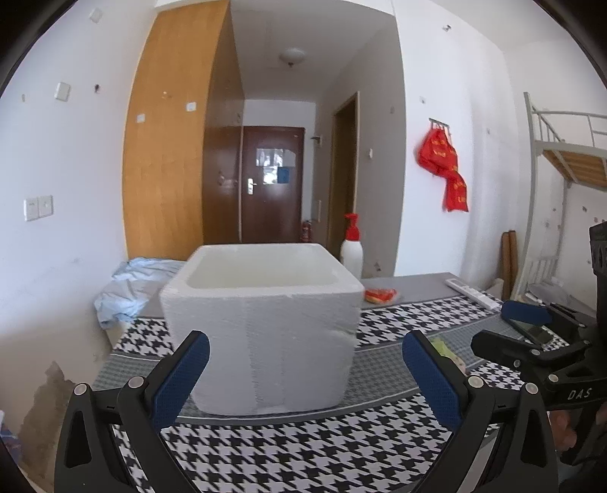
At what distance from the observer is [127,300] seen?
886 mm

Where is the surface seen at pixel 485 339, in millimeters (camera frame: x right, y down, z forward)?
(116, 49, 111)

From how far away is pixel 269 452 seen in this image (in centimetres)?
18.1

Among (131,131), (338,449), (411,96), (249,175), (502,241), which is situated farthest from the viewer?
(249,175)

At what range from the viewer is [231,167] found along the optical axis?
7.991ft

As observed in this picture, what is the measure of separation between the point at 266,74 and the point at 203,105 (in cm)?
193.2

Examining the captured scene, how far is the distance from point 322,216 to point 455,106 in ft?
7.56

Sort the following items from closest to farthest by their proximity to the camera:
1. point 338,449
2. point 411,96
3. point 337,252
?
point 338,449 < point 411,96 < point 337,252

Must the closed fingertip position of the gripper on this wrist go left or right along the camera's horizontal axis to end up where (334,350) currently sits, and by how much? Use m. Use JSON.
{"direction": "right", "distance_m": 0.029}

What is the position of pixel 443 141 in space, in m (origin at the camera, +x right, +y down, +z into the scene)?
(0.929, -0.822, 1.208)

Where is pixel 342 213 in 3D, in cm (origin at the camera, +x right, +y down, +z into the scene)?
(47.0, -63.9, 288.1)

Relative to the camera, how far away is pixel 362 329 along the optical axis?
1.363 ft

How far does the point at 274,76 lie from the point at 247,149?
4.401 feet

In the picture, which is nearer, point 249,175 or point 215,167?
point 215,167

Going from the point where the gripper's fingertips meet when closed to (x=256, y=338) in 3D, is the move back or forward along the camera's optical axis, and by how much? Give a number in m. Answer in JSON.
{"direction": "forward", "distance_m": 0.058}

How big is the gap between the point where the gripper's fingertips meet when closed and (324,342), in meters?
0.09

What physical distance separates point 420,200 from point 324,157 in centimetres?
203.1

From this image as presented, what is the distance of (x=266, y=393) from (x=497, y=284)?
92.48 inches

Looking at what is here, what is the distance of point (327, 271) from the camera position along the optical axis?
256 mm

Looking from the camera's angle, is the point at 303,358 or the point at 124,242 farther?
the point at 124,242

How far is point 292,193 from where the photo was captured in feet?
12.41

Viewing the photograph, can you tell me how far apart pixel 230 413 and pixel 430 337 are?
35.8 centimetres

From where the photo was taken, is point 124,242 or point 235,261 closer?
point 235,261

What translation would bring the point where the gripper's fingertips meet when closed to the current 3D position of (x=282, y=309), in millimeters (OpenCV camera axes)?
(-18, 2, 55)

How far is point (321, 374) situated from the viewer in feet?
0.72

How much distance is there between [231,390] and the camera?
205 mm

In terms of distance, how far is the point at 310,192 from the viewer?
151.09 inches
